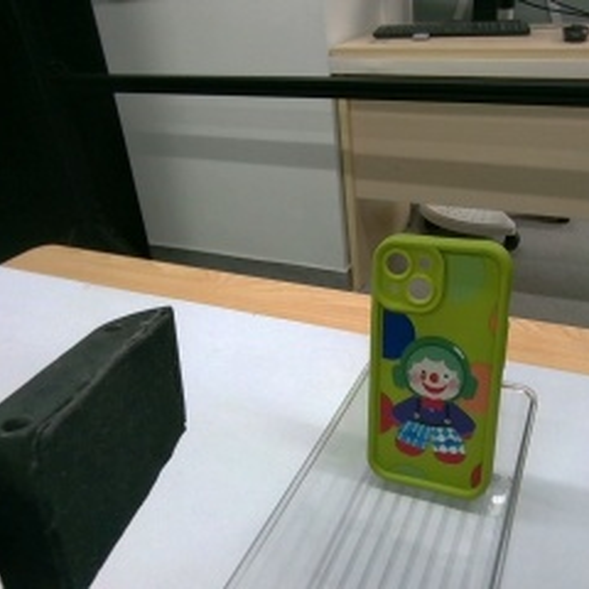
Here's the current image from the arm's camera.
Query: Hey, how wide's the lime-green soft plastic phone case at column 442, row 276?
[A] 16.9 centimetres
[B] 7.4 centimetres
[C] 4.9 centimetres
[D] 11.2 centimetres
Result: B
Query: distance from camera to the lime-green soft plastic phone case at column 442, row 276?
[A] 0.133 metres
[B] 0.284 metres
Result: B
